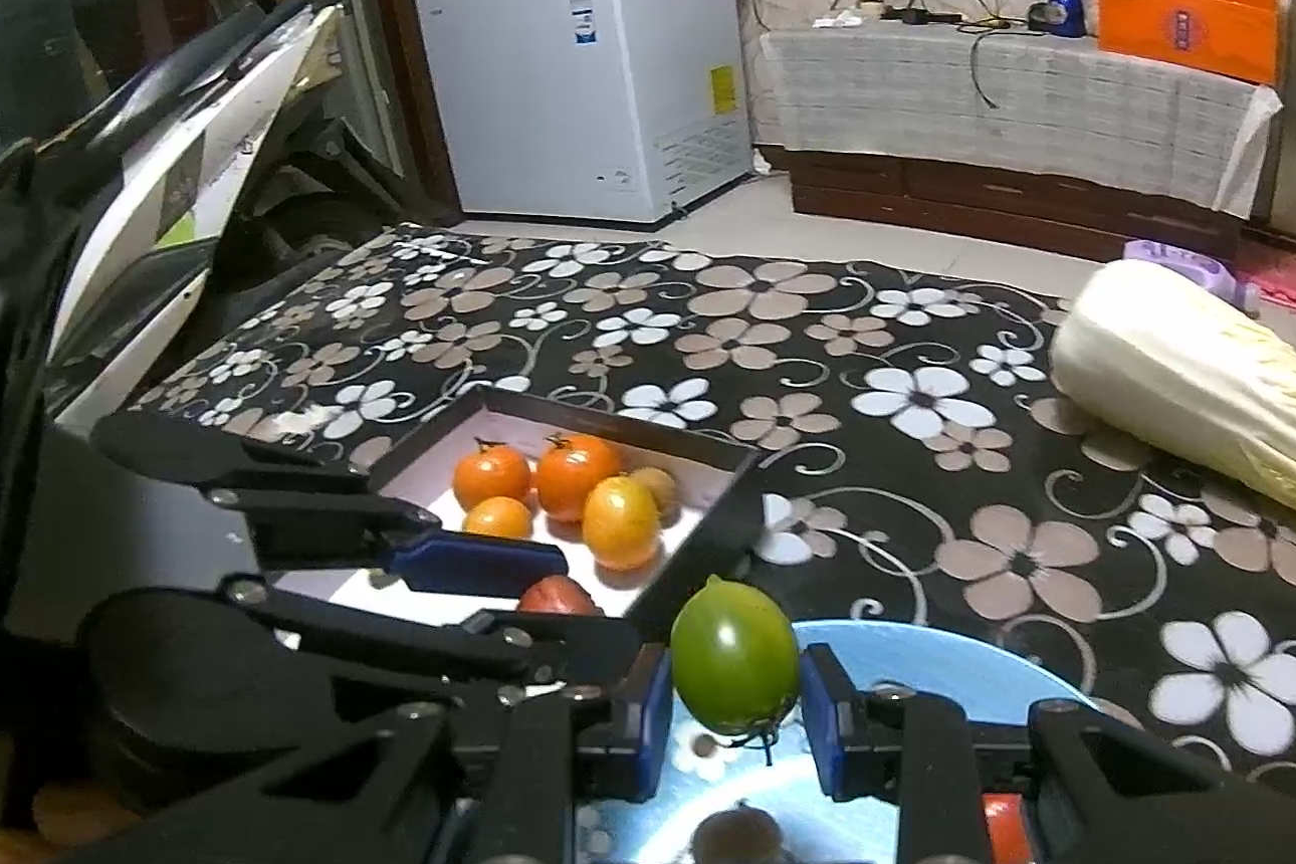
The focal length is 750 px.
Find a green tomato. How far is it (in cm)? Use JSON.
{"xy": [735, 666], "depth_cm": 13.8}
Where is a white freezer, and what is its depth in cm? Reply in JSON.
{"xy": [585, 119], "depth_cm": 180.6}
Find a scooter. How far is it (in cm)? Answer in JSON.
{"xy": [168, 164], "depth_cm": 84.5}
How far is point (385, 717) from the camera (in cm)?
8.2
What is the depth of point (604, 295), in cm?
55.4
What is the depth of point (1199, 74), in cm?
114.6
